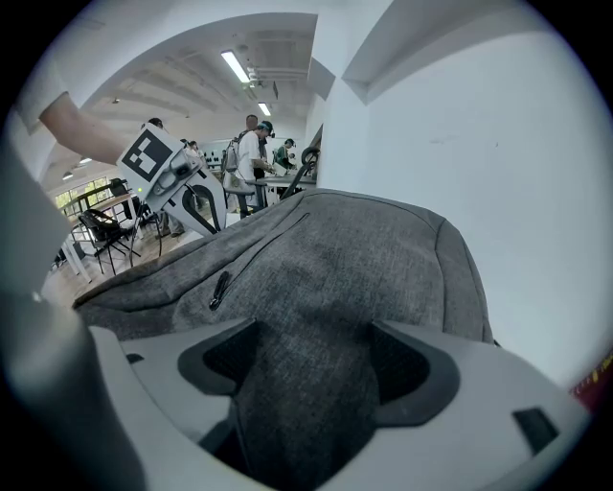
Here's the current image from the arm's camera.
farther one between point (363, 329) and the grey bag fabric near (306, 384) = Point (363, 329)
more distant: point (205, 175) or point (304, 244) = Point (205, 175)
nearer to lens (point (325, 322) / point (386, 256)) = Point (325, 322)
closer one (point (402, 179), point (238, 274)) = Point (238, 274)
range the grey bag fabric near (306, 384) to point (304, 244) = 11.9 cm
